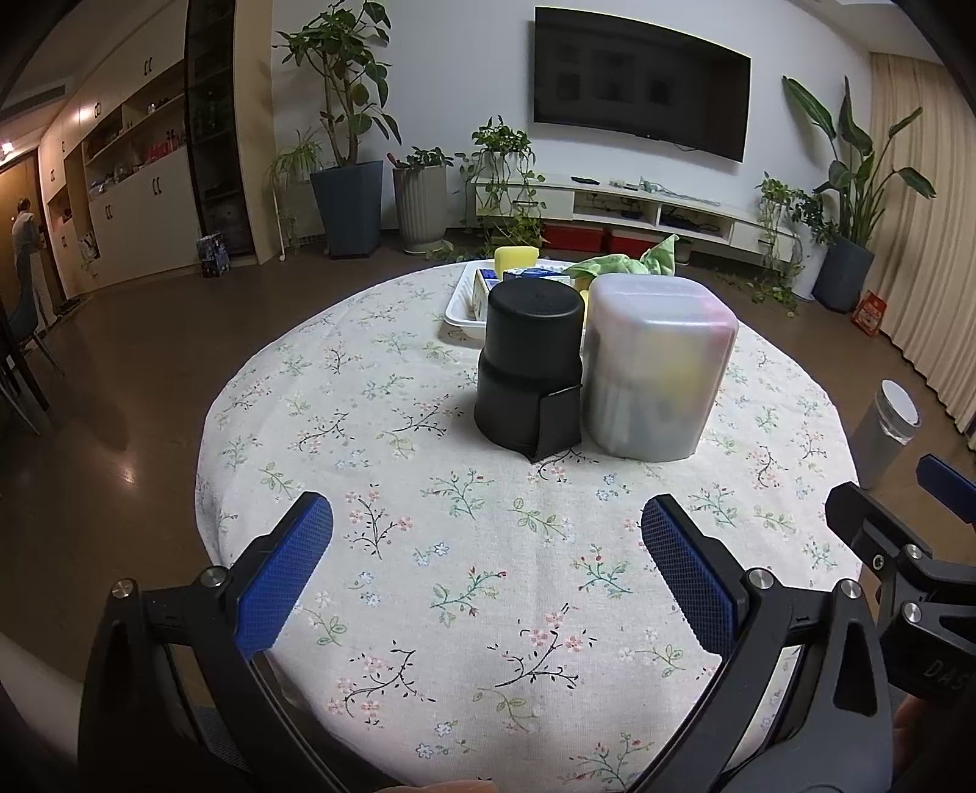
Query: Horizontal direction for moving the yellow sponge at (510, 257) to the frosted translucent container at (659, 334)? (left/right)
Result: right
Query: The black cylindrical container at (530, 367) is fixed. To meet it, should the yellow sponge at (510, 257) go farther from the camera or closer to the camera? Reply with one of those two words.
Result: closer
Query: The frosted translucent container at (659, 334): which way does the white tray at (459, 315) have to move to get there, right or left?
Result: right
